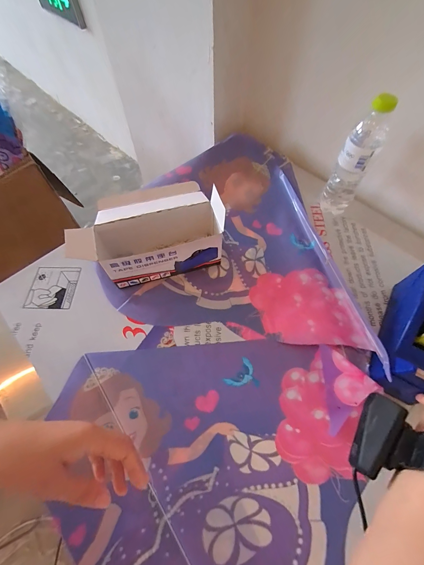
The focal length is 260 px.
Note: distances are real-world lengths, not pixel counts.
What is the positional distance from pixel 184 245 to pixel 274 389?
27.6 centimetres

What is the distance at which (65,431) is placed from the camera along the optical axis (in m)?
0.240

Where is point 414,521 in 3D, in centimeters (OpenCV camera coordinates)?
(14.5, 17.1, 18.5)

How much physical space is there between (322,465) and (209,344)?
23.6 cm

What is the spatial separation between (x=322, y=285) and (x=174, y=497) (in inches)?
15.90

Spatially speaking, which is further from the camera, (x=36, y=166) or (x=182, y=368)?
(x=36, y=166)

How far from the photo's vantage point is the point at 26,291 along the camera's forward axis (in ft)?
1.677

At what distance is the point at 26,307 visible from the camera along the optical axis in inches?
19.36

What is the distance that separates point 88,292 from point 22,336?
0.132 meters

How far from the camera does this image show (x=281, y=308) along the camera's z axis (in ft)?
1.544

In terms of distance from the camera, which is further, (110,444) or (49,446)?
(110,444)

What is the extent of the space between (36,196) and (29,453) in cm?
84.5

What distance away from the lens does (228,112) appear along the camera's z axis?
70.3 cm

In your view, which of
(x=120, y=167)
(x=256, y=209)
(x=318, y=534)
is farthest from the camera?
(x=120, y=167)

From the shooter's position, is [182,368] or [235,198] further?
[235,198]

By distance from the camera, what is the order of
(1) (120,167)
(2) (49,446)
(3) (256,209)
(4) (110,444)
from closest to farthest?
(2) (49,446) < (4) (110,444) < (3) (256,209) < (1) (120,167)

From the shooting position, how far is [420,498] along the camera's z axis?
195mm

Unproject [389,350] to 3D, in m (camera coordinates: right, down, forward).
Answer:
(0.264, 0.101, 0.383)

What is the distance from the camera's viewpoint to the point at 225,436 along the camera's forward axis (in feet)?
1.250

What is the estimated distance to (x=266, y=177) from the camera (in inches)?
24.46

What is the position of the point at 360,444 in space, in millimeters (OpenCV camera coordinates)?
(137, 150, 238)

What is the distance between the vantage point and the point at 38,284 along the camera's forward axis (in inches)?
20.28

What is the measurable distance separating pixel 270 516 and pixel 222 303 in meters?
0.311
